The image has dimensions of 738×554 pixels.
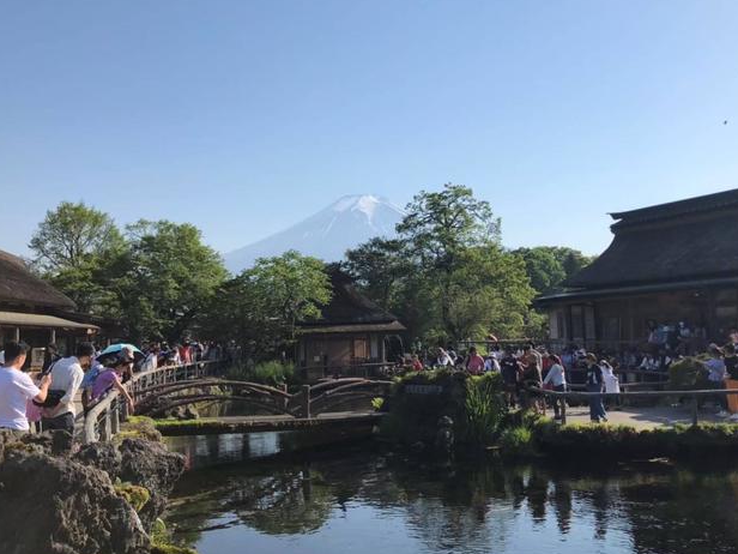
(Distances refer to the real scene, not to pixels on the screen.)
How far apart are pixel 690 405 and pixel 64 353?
1028 inches

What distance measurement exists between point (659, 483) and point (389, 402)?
31.0 feet

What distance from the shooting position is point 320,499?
15.0 metres

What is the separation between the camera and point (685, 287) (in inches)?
937

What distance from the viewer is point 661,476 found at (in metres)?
15.0

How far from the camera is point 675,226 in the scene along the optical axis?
99.4 feet

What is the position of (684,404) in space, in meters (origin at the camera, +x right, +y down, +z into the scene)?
(8.70, 3.52, 19.23)

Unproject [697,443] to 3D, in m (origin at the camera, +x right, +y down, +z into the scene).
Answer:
(7.41, 3.74, 15.74)

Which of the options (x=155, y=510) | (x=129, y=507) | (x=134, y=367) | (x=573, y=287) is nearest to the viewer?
(x=129, y=507)

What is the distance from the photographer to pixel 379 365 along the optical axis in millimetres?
32901

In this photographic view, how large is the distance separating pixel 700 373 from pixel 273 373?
1797 cm

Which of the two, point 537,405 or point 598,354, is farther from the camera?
point 598,354

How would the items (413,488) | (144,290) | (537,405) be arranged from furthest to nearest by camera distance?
(144,290) → (537,405) → (413,488)

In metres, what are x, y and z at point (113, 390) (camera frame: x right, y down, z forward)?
(-3.93, 1.74, 10.71)

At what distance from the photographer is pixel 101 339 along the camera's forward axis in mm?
38867

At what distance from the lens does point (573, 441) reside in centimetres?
1665

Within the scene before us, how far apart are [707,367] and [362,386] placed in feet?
43.2

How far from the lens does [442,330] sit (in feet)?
134

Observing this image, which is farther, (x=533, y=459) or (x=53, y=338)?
(x=53, y=338)

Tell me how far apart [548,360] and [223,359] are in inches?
682

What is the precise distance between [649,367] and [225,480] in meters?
13.9

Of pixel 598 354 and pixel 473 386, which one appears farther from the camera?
pixel 598 354

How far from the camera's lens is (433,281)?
41.4 m
